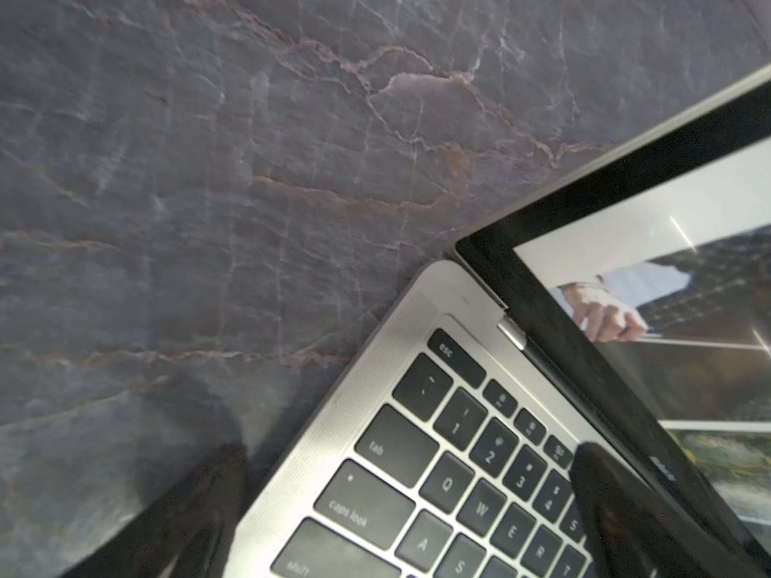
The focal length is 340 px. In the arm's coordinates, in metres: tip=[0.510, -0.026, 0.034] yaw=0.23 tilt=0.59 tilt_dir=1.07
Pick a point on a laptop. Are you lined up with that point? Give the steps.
Laptop: pixel (429, 452)
Going straight down, the gripper lands at: (387, 444)
Gap right in the picture ≈ 0.014 m
Gap up in the picture ≈ -0.005 m
Picture right, in the arm's axes = (cos(yaw), sin(yaw)) = (cos(0.23), sin(0.23)) = (0.974, 0.228)
Picture up, in the arm's axes = (-sin(yaw), cos(yaw)) = (-0.228, 0.974)
Move = gap right × picture right + gap up × picture up = 0.014 × (0.974, 0.228) + (-0.005) × (-0.228, 0.974) = (0.015, -0.002) m
New position = tip + move = (0.510, -0.026) + (0.015, -0.002) = (0.525, -0.028) m
Distance to move = √(0.015² + (-0.002)²) = 0.015 m
Lined up (within 0.02 m)? 0.015 < 0.02, so yes
